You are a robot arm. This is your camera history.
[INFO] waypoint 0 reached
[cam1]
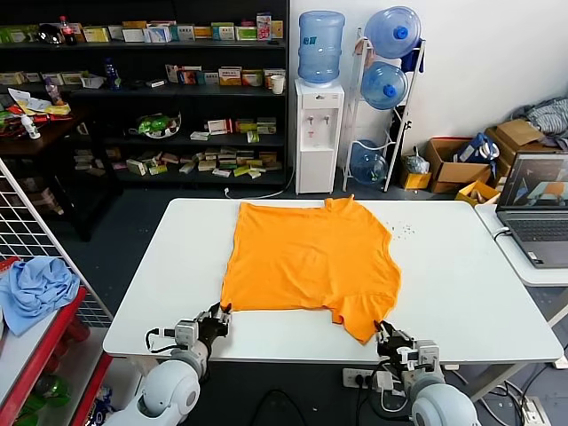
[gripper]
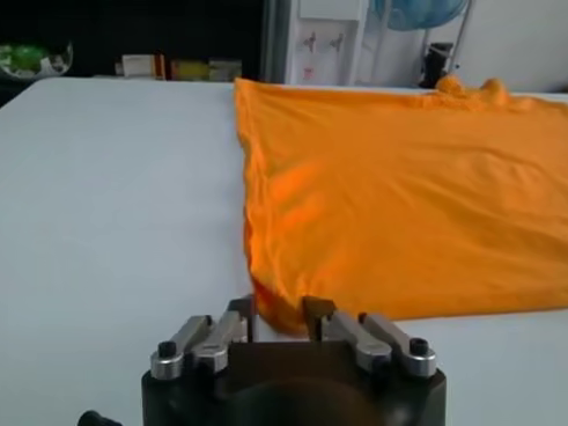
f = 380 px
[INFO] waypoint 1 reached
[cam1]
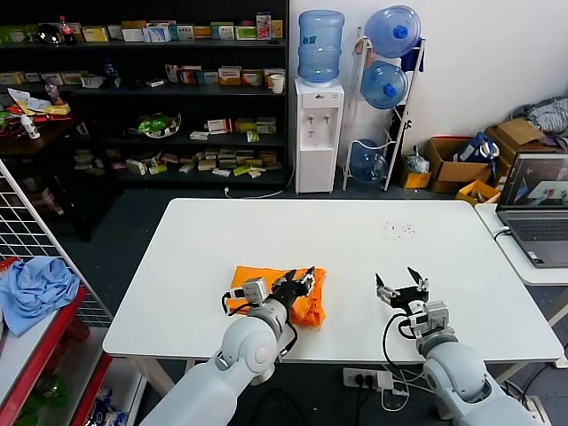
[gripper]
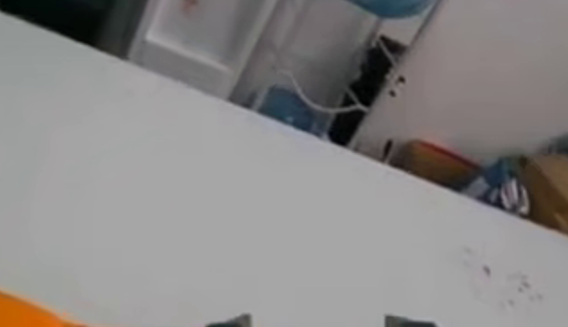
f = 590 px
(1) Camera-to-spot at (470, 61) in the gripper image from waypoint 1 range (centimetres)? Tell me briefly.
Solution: It's about 214.5 cm away.
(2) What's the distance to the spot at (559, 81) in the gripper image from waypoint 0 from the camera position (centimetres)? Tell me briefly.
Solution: 215.2 cm from the camera.
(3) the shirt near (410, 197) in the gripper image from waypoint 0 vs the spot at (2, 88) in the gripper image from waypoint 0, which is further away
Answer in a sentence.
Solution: The spot at (2, 88) in the gripper image from waypoint 0 is the farther one.
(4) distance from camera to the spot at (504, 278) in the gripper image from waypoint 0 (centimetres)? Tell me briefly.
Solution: About 27.3 cm.
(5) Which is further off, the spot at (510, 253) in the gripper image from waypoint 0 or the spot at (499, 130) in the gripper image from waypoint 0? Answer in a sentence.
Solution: The spot at (499, 130) in the gripper image from waypoint 0 lies farther out.
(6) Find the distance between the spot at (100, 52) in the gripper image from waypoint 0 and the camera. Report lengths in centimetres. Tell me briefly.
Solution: 163.1 cm, roughly.
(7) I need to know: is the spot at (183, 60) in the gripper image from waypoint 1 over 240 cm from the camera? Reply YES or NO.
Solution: NO
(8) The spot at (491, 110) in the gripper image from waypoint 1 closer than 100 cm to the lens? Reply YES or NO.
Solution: NO
